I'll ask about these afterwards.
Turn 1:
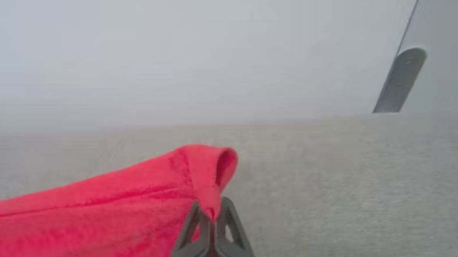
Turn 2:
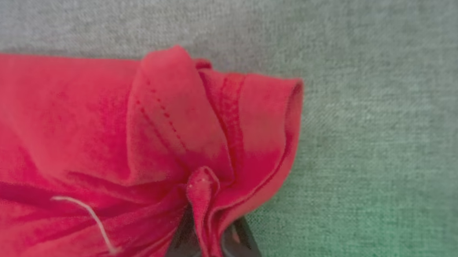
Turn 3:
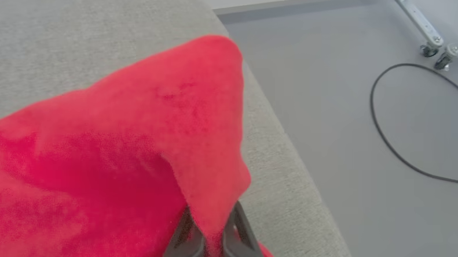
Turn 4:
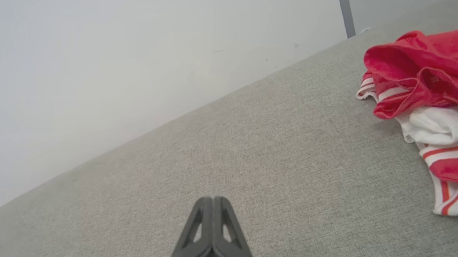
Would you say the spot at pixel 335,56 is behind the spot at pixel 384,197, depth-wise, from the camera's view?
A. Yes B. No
A
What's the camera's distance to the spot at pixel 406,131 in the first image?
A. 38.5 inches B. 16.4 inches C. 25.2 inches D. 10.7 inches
D
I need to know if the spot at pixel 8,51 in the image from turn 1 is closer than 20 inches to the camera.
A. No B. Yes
B
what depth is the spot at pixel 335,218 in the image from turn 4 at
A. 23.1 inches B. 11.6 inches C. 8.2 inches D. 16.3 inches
C
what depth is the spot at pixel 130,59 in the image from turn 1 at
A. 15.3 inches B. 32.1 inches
A
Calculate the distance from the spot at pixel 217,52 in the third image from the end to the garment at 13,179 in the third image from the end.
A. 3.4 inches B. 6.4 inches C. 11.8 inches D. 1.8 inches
A
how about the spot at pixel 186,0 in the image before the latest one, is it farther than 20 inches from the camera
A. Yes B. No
B
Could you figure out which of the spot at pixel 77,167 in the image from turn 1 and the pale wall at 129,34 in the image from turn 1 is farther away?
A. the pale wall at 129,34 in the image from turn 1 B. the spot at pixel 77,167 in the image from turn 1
A
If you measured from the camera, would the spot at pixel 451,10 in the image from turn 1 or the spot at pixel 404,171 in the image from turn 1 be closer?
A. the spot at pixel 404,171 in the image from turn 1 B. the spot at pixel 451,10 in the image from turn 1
A
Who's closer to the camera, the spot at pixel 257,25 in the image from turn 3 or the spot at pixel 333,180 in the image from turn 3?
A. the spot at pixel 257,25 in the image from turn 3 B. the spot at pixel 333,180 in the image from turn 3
B
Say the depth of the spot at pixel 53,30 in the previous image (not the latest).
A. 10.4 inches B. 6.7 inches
A
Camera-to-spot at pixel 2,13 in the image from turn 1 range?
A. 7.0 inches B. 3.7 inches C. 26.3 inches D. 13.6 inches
D
